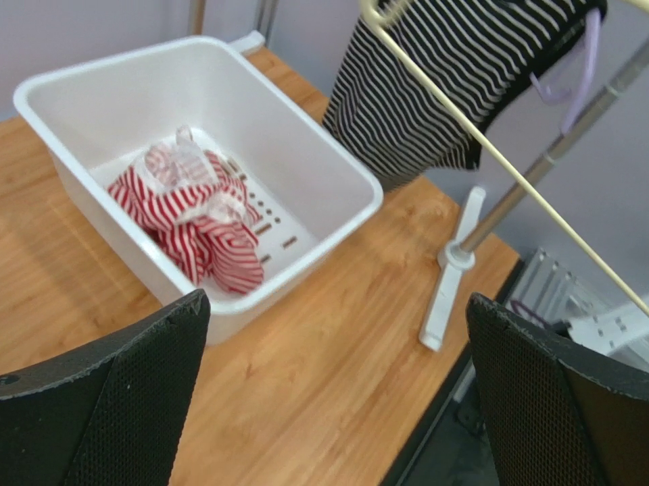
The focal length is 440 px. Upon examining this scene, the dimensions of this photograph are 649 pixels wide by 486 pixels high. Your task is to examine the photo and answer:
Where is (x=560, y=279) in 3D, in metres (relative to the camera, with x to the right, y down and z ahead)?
(0.442, 0.069, 0.801)

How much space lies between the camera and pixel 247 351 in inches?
21.78

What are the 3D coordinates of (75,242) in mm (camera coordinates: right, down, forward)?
(-317, 0, 566)

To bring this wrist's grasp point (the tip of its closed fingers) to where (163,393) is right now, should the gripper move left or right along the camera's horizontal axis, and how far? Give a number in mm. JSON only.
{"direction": "left", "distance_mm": 45}

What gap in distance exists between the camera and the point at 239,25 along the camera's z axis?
2.919 ft

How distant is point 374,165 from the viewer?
607mm

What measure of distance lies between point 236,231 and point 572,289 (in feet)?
2.086

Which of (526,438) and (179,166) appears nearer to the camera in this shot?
(526,438)

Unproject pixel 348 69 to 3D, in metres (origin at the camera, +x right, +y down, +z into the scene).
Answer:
(0.037, -0.265, 0.668)

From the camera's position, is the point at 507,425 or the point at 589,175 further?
the point at 589,175

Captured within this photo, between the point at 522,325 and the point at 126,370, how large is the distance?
94mm

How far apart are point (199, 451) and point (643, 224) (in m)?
0.721

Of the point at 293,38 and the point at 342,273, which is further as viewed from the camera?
the point at 293,38

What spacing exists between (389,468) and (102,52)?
2.400 feet

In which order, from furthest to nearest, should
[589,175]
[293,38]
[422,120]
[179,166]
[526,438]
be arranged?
[293,38] > [589,175] > [422,120] > [179,166] > [526,438]

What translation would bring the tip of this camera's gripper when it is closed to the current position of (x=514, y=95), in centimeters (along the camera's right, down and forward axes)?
(18.9, -17.0, 28.9)

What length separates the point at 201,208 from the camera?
0.467 meters

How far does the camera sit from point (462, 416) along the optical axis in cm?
58.4

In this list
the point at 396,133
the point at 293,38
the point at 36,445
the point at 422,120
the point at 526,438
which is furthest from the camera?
the point at 293,38

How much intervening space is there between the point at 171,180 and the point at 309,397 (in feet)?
1.005

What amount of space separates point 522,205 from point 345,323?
42.4cm

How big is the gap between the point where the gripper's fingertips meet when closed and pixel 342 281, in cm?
50.9

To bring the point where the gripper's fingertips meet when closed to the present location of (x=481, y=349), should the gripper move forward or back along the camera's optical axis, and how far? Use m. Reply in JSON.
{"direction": "back", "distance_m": 0.020}

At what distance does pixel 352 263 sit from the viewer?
2.230 feet

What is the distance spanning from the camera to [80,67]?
0.504 m

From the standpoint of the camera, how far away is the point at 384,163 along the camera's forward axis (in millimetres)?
596

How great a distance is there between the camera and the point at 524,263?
2.666 ft
